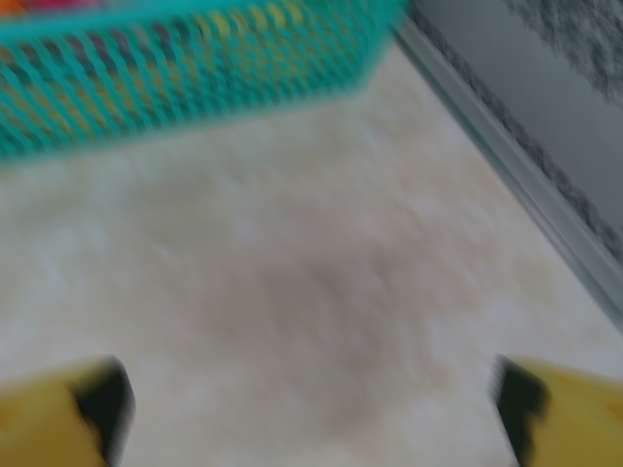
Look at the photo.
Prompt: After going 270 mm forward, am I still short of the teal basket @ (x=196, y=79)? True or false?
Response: false

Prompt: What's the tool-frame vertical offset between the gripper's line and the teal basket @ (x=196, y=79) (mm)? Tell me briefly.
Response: 57 mm up in the tool frame.

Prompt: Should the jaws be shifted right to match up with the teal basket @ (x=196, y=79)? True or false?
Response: false

